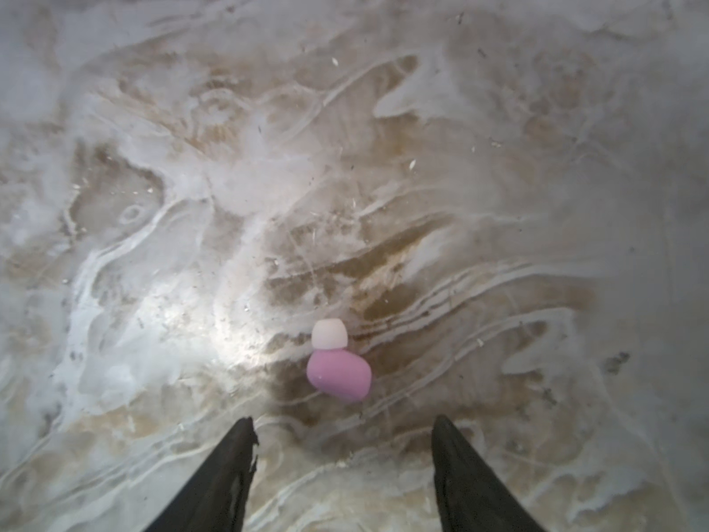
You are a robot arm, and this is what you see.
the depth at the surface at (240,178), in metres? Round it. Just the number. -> 0.10
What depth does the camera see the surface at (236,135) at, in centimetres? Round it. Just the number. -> 10
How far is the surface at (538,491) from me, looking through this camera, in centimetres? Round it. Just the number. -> 11
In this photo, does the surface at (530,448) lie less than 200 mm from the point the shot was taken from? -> yes
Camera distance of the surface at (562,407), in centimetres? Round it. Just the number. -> 11
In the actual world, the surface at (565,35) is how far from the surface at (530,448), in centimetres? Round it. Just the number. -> 13
